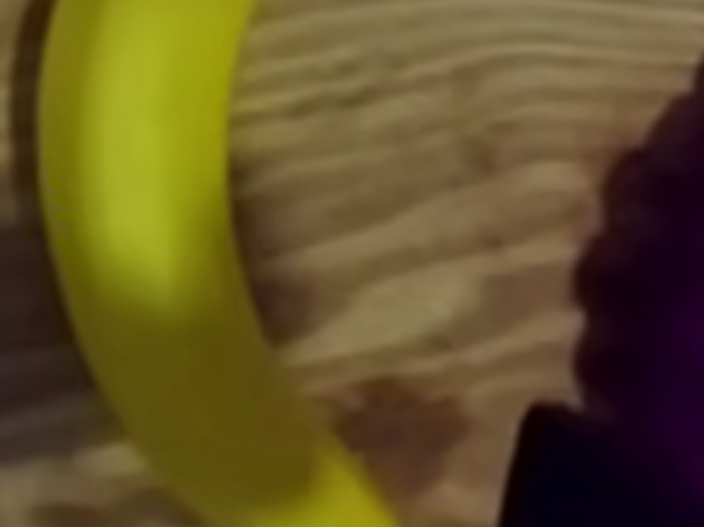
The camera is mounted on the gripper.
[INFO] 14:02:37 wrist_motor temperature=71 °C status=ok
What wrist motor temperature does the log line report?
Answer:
The log line reports a wrist motor temperature of 71 °C.
Which is nearest the camera out of the board at (460,125) and the spot at (178,245)?
Answer:
The spot at (178,245)
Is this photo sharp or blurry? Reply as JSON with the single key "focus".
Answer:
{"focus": "blurry"}
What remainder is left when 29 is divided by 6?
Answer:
Dividing 29 by 6 leaves a remainder of 5.
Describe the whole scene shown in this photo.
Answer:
A smooth, curved yellow object runs down the left side of the view, in front of a brown wooden surface with wavy grain. On the right are very dark shapes, one tinged with purple and having a bumpy edge, and a black one at the bottom.
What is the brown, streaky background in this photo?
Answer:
A wooden surface
